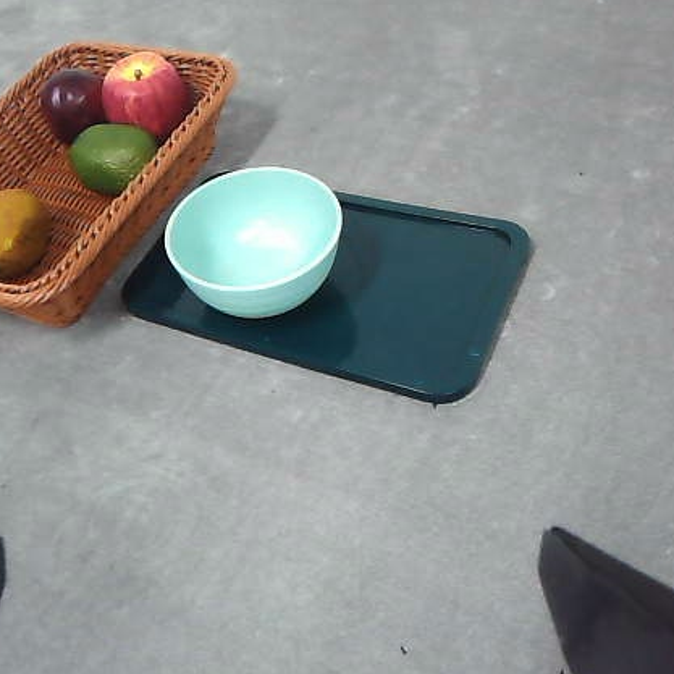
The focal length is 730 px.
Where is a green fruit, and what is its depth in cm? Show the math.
Pixel: (115, 154)
Edges: (82, 182), (134, 126)
Apparent size = √((134 - 82)² + (182 - 126)²) = 76 px
Actual size ≈ 6.0 cm
Depth = focal length · actual size / apparent size = 730 · 6.0 / 76 = 57.6 cm
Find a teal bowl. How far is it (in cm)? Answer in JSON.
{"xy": [254, 238], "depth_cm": 53.5}
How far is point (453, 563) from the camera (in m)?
0.386
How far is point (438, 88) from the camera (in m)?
0.642
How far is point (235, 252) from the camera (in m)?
0.531
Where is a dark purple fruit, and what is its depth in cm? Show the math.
Pixel: (73, 102)
Edges: (47, 115), (101, 89)
Apparent size = √((101 - 47)² + (115 - 89)²) = 60 px
Actual size ≈ 5.2 cm
Depth = focal length · actual size / apparent size = 730 · 5.2 / 60 = 63.3 cm
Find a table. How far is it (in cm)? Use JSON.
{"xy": [228, 527], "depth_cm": 41.9}
